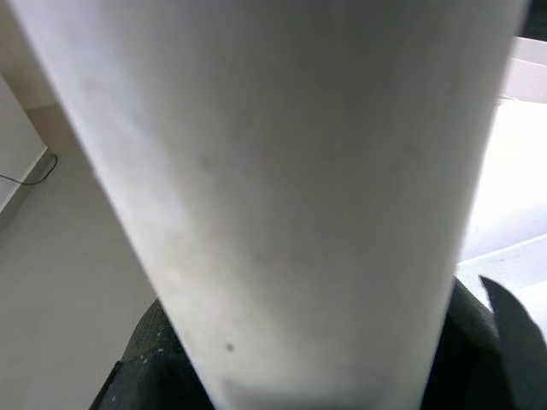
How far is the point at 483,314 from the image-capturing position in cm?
6.6

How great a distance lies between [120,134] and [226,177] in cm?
2.3

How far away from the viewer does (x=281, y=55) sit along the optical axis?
4.1 cm

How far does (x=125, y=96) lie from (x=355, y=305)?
0.166 feet

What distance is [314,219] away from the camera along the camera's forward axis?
0.048 metres

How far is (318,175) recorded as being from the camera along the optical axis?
46 millimetres

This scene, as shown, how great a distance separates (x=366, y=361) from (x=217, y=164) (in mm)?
42

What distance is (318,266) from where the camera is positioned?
51 mm

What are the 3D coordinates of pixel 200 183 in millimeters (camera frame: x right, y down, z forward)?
(-13, -3, 55)

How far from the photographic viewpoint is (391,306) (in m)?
0.057

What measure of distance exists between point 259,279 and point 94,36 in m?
0.047

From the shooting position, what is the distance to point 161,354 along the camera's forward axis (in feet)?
0.207

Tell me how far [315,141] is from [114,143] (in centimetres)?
3.7

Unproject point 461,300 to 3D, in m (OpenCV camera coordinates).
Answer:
(0.035, 0.018, 0.068)

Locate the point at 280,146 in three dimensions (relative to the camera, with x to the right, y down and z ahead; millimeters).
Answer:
(0, -8, 46)

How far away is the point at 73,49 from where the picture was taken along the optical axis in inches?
2.32

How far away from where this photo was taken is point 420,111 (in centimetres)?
4.7
